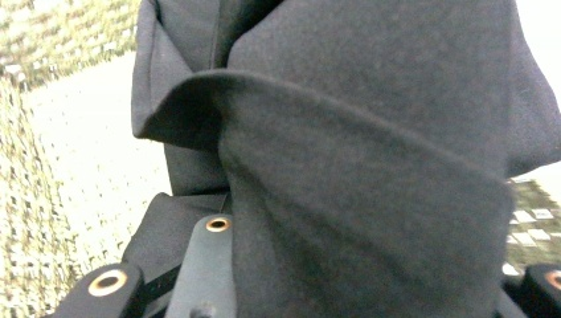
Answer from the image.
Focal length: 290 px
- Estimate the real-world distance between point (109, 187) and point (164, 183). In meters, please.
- About 0.045 m apart.
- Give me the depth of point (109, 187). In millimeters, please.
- Close to 237 mm.
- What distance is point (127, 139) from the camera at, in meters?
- Close to 0.254 m.
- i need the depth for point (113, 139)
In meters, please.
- 0.253 m from the camera.
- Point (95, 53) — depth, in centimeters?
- Roughly 27.9 cm from the viewpoint.
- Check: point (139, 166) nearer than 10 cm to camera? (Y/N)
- N.
